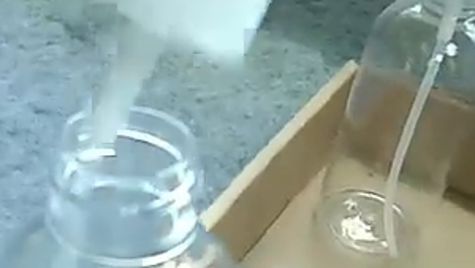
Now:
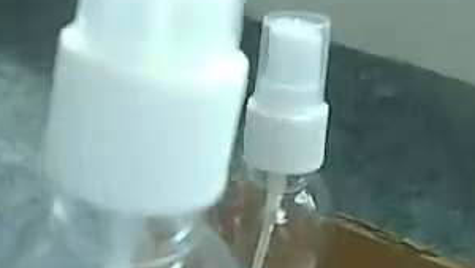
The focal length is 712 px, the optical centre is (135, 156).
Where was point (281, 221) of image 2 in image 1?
[451, 52]
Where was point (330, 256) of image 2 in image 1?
[474, 152]
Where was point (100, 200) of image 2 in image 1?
moved
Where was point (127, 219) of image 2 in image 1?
moved
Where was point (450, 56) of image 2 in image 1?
out of view
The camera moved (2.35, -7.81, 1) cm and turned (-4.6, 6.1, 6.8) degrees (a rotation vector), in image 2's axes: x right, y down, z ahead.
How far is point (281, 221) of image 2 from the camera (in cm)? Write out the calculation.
In image 1: (451, 52)
Lens distortion: small
Without the rotation = (451, 52) rotated by (4.6, -6.1, -6.8) degrees = (351, -34)
Shift in y = -34 - 221 = -255 px
Pixels from centre = -34 - 156 = -190 px
Depth = (focal length · move down - pixels from centre · move ahead) / shift = (712 · (-7.81) - (-190) · 1) / (-255) = (-5560.72 - (-190)) / (-255) = -5370.72 / (-255) = 21.1 cm
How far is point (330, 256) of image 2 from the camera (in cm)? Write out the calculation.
In image 1: (474, 152)
Lens distortion: small
Without the rotation = (474, 152) rotated by (4.6, -6.1, -6.8) degrees = (381, 62)
Shift in y = 62 - 256 = -194 px
Pixels from centre = 62 - 156 = -94 px
Depth = (focal length · move down - pixels from centre · move ahead) / shift = (712 · (-7.81) - (-94) · 1) / (-194) = (-5560.72 - (-94)) / (-194) = -5466.72 / (-194) = 28.2 cm
